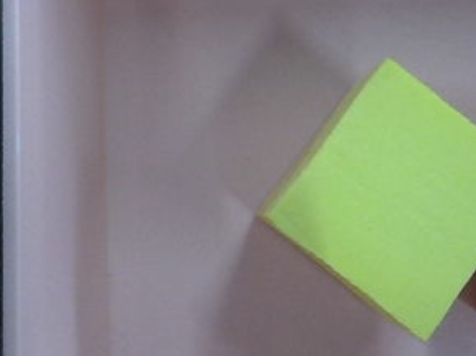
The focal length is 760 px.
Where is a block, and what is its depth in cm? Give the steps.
Location: (399, 193)
Opposite edges: (340, 279), (462, 117)
Size in the image = sqrt((462 - 340)^2 + (279 - 117)^2) = 203 px
Real size ≈ 6.3 cm
Distance = focal length * real size / size in the image = 760 * 6.3 / 203 = 23.6 cm
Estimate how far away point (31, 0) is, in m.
0.204
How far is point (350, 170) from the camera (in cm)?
23.4
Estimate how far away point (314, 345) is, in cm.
28.1
